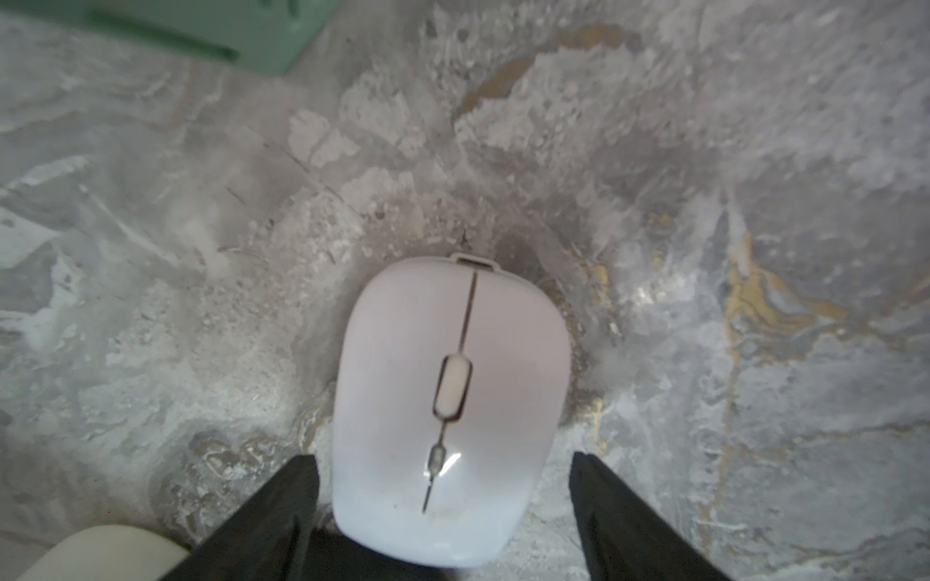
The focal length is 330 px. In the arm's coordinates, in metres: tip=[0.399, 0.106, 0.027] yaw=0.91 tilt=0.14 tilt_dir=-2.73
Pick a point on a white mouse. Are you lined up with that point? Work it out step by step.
White mouse: pixel (448, 413)
Where the gripper would land: (448, 471)
Error right in the picture: about 0.000 m
Error up in the picture: about 0.028 m
Picture right, in the arm's axes = (cos(yaw), sin(yaw)) = (cos(0.91), sin(0.91)) = (0.614, 0.790)
Picture up, in the arm's axes = (-sin(yaw), cos(yaw)) = (-0.790, 0.614)
Move = error right * picture right + error up * picture up = 0.000 * (0.614, 0.790) + 0.028 * (-0.790, 0.614) = (-0.022, 0.017) m
Goal = tip + move = (0.399, 0.106) + (-0.022, 0.017) = (0.377, 0.123) m
Length of the move = sqrt((-0.022)^2 + 0.017^2) = 0.028 m
Lined up (within 0.02 m)? 0.028 >= 0.02, so no
